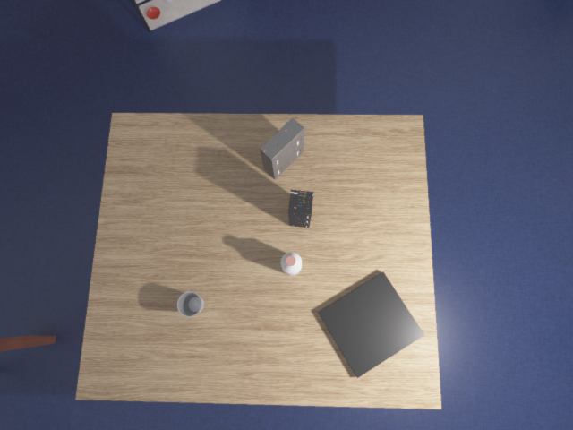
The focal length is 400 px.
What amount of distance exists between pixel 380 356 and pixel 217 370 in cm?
52.9

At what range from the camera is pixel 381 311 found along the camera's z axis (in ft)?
4.28

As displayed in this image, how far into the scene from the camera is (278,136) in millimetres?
1259

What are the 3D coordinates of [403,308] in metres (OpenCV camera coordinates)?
(0.381, 0.305, 1.304)

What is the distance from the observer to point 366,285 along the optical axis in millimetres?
1324

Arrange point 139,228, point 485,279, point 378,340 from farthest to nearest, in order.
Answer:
point 485,279 > point 139,228 > point 378,340

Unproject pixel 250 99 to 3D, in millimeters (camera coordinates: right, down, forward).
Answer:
(-197, -625, 2173)

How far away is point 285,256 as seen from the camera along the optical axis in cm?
126.0

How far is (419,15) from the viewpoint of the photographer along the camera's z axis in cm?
226.8

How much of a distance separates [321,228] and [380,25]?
4.828 feet

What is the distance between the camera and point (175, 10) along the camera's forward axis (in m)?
2.30

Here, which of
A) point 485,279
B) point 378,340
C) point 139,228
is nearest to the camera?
point 378,340

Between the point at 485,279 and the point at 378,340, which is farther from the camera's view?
the point at 485,279

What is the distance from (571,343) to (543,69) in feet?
4.68

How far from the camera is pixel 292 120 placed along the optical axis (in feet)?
4.17

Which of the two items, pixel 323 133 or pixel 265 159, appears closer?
pixel 265 159

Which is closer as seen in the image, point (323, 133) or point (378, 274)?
point (378, 274)

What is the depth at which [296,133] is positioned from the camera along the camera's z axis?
1259 mm

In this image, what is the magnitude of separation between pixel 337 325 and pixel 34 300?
154.5cm

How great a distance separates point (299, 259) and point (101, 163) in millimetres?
1387

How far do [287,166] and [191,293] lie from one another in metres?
0.55

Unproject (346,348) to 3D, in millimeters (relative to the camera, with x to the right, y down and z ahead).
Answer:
(191, 428, 1280)

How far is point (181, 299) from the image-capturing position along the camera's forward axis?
1.28 meters
